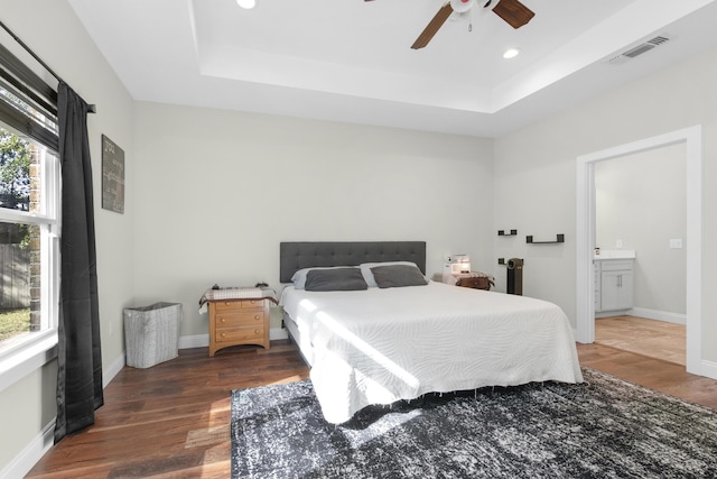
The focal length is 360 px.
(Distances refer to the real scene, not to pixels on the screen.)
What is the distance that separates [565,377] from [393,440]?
1532 mm

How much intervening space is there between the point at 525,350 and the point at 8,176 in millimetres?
3364

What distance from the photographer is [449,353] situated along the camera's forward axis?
8.13ft

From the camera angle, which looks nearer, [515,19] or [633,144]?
[515,19]

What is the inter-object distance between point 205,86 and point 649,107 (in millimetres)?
4282

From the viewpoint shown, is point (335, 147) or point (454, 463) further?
point (335, 147)

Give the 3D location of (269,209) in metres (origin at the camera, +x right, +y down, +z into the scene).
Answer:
(-1.06, -0.36, 4.30)

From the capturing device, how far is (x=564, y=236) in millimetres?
4297

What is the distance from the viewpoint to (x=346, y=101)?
3.93 metres

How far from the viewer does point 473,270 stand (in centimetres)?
525

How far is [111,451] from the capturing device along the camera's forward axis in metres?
1.97

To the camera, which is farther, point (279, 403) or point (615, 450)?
point (279, 403)

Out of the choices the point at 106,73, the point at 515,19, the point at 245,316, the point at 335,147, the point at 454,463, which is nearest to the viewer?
the point at 454,463

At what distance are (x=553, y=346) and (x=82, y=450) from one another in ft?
10.3

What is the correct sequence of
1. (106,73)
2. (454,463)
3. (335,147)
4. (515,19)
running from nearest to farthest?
1. (454,463)
2. (515,19)
3. (106,73)
4. (335,147)

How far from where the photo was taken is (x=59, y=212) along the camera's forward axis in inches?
86.7

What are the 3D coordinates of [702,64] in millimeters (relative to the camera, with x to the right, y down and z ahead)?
(2886, -1464, 3016)

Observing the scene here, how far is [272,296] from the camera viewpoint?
12.6 ft

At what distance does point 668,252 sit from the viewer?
17.0 feet

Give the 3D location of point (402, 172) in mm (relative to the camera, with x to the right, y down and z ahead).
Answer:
(601, -913, 4887)

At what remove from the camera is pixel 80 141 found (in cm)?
228

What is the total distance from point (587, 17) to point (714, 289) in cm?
247

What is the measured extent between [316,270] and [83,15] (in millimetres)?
2775
